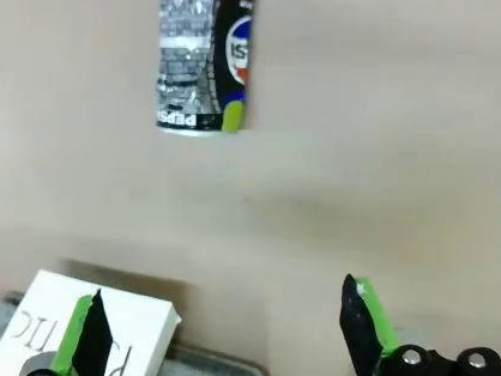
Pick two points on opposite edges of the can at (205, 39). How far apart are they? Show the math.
Physical size ~ 5.2 cm
Opposite edges: (159, 36), (249, 43)
Size in the image = sqrt((249 - 159)**2 + (43 - 36)**2) = 90 px
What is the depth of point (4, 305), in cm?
35.6
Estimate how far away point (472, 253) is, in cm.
23.2
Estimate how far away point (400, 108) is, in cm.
23.5
